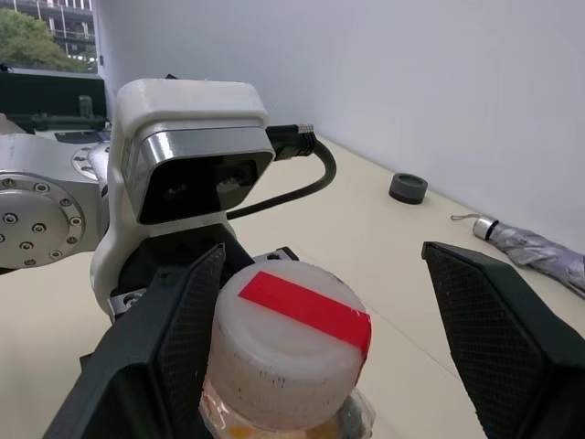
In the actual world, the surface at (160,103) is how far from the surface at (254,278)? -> 6cm
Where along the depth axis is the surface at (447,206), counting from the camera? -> 66cm
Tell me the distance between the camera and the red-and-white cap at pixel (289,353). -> 9cm
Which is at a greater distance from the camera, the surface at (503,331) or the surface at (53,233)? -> The surface at (53,233)
